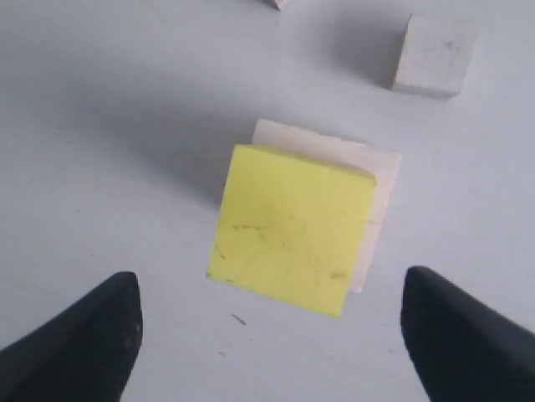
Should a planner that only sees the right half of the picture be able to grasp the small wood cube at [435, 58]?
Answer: yes
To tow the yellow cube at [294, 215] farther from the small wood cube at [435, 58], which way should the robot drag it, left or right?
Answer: left
